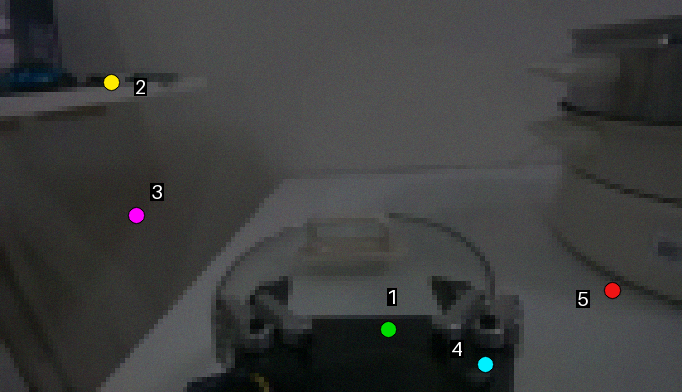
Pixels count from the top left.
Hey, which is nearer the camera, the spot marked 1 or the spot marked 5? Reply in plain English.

The spot marked 1 is in front.

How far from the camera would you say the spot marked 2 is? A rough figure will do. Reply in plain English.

I'd say 53 centimeters.

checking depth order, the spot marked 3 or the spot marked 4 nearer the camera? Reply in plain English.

I'd say the spot marked 4.

